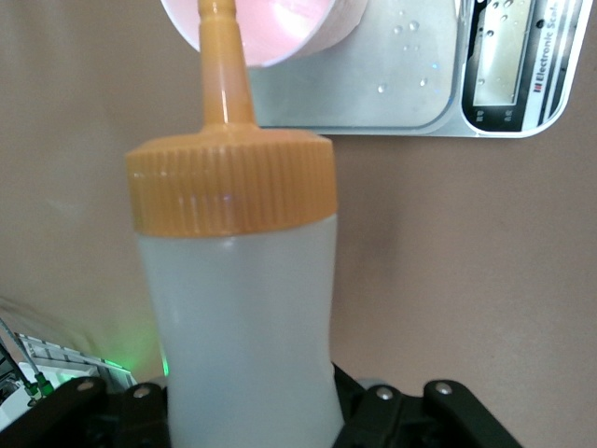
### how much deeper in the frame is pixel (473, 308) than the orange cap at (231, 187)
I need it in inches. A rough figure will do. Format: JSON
{"estimate_in": 8}

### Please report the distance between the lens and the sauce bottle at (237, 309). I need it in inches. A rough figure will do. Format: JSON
{"estimate_in": 3}

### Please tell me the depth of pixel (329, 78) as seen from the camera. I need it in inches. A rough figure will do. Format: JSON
{"estimate_in": 8}

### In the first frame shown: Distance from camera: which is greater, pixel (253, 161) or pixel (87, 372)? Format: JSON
{"estimate": "pixel (87, 372)"}

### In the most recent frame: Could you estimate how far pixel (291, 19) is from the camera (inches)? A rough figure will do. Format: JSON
{"estimate_in": 8}

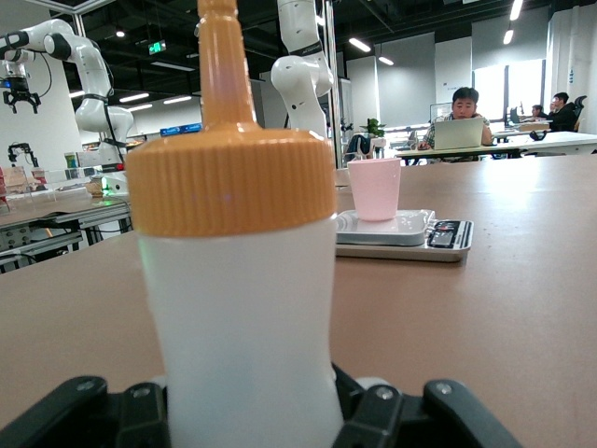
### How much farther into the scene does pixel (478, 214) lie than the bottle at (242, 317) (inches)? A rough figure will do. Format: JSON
{"estimate_in": 23}

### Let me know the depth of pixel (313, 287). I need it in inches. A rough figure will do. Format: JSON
{"estimate_in": 3}

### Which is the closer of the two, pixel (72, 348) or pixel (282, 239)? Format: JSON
{"estimate": "pixel (282, 239)"}

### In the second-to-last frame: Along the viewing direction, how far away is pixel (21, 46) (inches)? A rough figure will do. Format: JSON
{"estimate_in": 13}

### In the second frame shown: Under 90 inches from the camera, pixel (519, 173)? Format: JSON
{"estimate": true}

